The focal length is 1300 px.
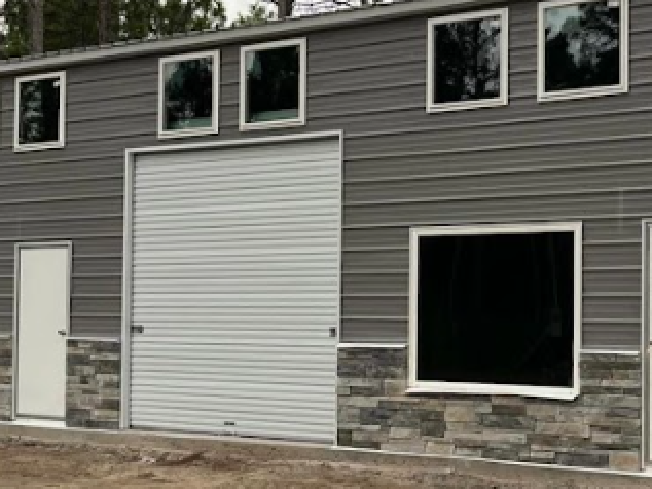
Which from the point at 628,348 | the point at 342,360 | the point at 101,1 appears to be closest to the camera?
the point at 628,348

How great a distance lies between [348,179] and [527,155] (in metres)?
1.89

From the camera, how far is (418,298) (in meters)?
11.2

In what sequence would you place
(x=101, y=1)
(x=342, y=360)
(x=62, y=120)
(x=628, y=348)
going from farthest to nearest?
(x=101, y=1) > (x=62, y=120) > (x=342, y=360) > (x=628, y=348)

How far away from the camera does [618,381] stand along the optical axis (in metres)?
9.93

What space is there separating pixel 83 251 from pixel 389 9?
14.9 ft

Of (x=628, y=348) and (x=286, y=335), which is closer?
(x=628, y=348)

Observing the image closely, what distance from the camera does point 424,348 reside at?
36.7 ft

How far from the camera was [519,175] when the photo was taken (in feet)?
35.0

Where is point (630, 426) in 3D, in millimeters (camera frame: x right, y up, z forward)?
(2338, -1402, 9856)

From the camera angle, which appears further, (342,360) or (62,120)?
(62,120)

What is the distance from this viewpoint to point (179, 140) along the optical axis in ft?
43.1

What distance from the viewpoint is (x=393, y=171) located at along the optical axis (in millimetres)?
11486

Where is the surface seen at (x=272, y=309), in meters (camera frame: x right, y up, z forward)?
(-0.51, -0.62, 12.51)

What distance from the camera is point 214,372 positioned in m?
12.9

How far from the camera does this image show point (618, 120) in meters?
10.1

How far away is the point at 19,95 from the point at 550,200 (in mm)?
6790

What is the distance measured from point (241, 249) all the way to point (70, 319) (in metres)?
2.30

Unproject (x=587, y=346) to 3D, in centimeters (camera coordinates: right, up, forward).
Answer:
(206, -81, 1014)

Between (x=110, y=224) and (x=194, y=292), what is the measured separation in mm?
1266

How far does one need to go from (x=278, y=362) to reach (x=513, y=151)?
3.24 metres

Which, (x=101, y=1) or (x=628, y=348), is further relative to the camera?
(x=101, y=1)

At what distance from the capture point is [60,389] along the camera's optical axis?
13966 mm
